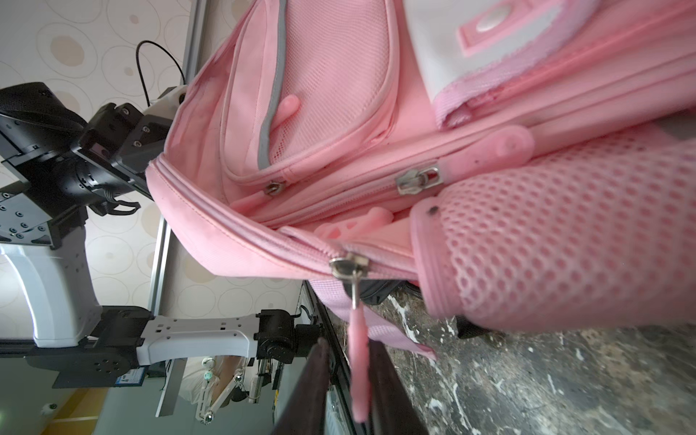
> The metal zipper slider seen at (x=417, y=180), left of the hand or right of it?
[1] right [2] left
1
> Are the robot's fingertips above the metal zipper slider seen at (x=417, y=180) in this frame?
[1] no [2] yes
1
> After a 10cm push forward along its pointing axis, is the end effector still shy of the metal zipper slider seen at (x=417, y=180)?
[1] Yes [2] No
2
